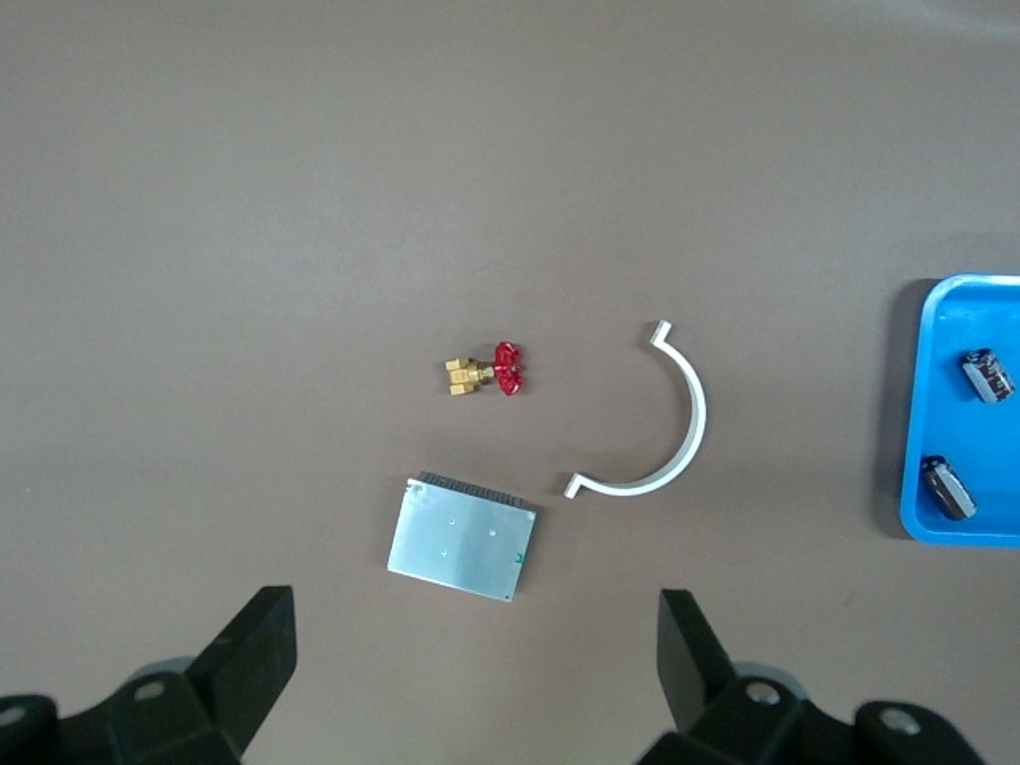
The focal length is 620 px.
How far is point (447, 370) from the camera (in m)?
0.629
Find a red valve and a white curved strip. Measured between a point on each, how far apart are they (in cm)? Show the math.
Red valve: pixel (507, 367), depth ≈ 58.3 cm
White curved strip: pixel (698, 407), depth ≈ 59.9 cm
Difference in the image plane ≈ 18.9 cm
Depth difference = 59.9 - 58.3 = 1.6 cm
Total distance = √(difference in the image plane² + depth difference²) = √(18.9² + 1.6²) = 19.0 cm
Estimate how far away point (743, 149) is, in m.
0.594
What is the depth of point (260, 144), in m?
0.609
